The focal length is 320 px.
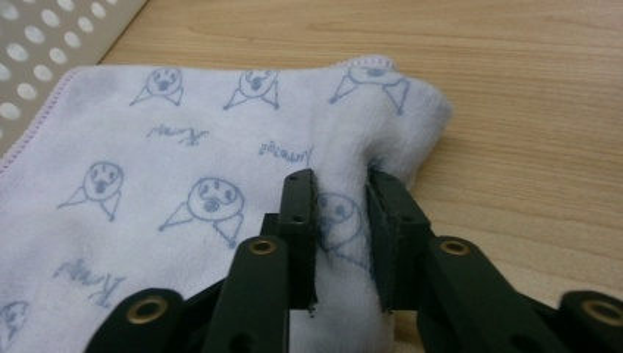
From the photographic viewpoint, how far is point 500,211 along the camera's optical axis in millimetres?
106

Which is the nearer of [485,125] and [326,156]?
[326,156]

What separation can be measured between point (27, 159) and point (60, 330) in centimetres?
10.1

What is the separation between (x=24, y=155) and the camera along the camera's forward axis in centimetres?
14.6

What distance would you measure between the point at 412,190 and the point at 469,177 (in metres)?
0.021

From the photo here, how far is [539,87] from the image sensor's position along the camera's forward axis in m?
0.125

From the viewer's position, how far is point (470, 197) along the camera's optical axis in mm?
111

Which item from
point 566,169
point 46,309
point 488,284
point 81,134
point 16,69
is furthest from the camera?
point 16,69

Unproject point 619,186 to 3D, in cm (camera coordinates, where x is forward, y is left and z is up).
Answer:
(10.1, -9.8, -0.3)

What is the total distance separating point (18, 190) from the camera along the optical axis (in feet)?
0.454

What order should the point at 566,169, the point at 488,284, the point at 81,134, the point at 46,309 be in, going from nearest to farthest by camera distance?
the point at 488,284, the point at 46,309, the point at 566,169, the point at 81,134

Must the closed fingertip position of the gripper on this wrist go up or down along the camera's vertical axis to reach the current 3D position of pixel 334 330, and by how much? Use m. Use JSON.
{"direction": "down", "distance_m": 0.027}

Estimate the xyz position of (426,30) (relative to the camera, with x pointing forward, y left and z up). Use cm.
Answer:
(15.7, -5.7, 7.2)

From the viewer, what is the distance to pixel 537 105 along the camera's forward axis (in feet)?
0.400

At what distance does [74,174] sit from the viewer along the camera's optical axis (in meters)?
0.135

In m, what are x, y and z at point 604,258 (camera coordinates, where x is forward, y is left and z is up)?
(0.092, -0.086, -0.024)

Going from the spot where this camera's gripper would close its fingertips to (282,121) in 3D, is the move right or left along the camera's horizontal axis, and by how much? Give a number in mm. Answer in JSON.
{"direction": "left", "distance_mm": 18}

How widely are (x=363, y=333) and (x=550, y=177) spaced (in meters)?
0.087

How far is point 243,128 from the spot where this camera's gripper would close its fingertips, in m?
0.040

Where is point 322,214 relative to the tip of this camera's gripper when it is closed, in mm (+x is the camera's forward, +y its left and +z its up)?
(-29, 6, -3)

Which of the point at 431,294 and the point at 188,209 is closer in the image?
the point at 431,294

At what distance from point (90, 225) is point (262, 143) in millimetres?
62

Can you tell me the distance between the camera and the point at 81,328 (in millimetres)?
82

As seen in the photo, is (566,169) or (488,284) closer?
(488,284)

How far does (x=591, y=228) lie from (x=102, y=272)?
145 millimetres

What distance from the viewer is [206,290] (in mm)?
63

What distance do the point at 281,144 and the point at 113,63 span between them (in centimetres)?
18.5
